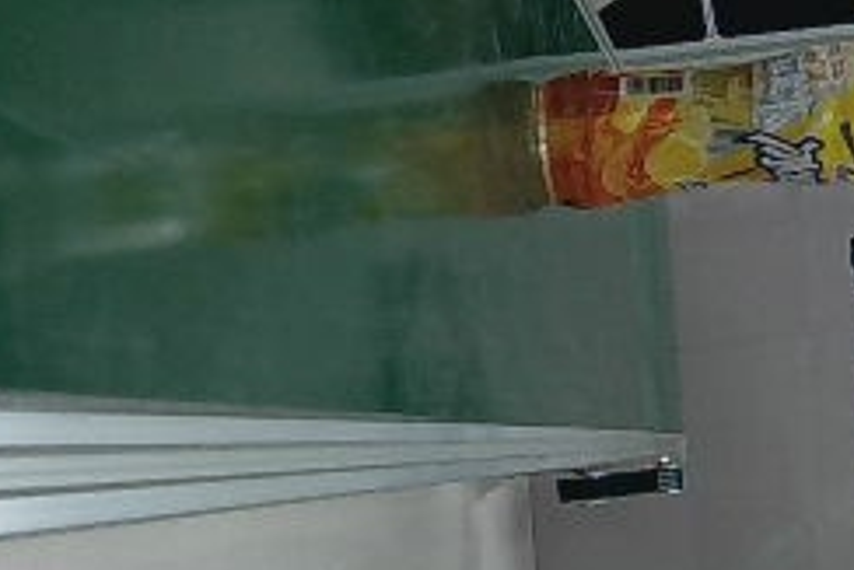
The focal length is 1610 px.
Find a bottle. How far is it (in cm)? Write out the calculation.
Pixel: (677, 148)
Edge pixels: (770, 58), (781, 180)
Size in the image = sqrt((781 - 770)**2 + (180 - 58)**2) = 122 px
Physical size ~ 5.9 cm
Depth = focal length * physical size / size in the image = 1610 * 5.9 / 122 = 77.9 cm
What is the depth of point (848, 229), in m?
1.719
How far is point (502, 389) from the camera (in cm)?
64.5
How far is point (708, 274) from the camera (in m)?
1.734
